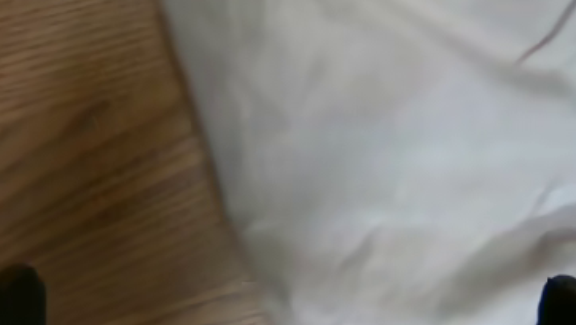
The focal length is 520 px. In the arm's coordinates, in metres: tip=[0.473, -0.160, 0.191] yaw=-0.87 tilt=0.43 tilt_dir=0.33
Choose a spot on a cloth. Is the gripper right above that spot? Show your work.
Cloth: at (454, 7)
Going straight down, the gripper lands at: (234, 152)
Error right in the image ≈ 0.127 m
Error up in the image ≈ 0.085 m
Image right, in the arm's axes = (cos(yaw), sin(yaw)) = (cos(-0.87), sin(-0.87)) = (0.645, -0.764)
Image up, in the arm's axes = (-sin(yaw), cos(yaw)) = (0.764, 0.645)
Move = error right · image right + error up · image up = 0.127 · (0.645, -0.764) + 0.085 · (0.764, 0.645) = (0.147, -0.042) m
Goal = tip + move = (0.473, -0.160) + (0.147, -0.042) = (0.620, -0.202) m
Length of the move = √(0.147² + (-0.042)²) = 0.153 m
Lined up (within 0.02 m)? 0.153 ≥ 0.02, so no
